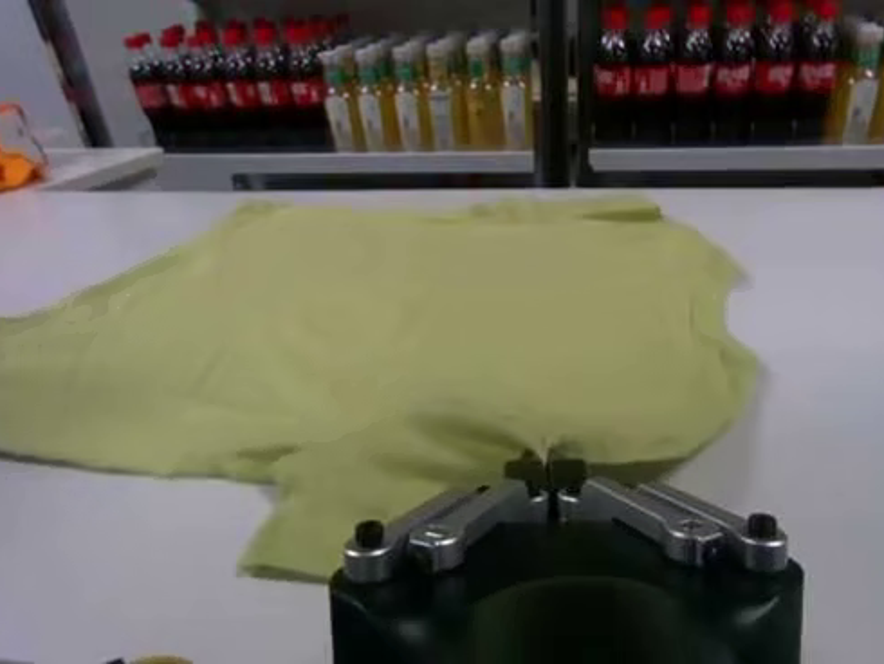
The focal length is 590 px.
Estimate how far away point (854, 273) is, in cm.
45.8
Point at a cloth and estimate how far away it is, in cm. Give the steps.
Location: (341, 354)
Edges: (68, 463), (717, 248)
Apparent size = √((717 − 68)² + (463 − 248)²) = 684 px
Physical size ≈ 47.0 cm
Distance = focal length × physical size / apparent size = 590 × 47.0 / 684 = 40.5 cm
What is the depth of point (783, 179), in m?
1.26
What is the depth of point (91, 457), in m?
0.31
